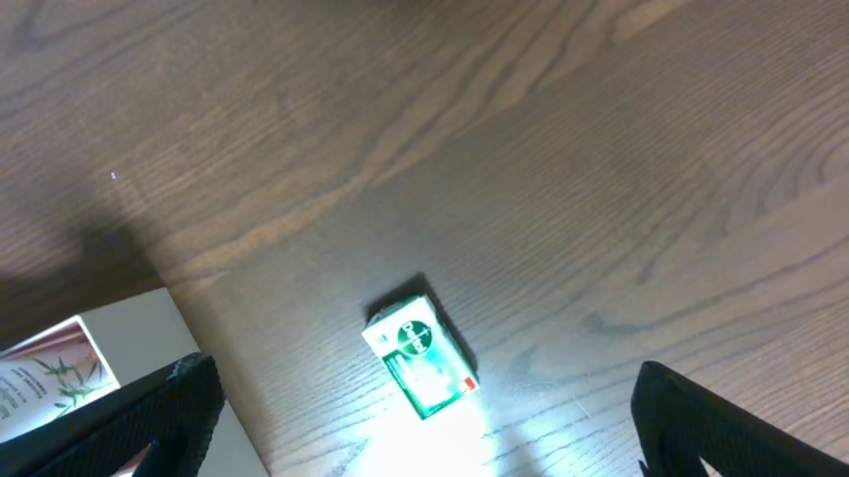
Would you say the small green packet at 421,347 is less than 10 cm from the gripper's fingertips? Return JSON.
Answer: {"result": false}
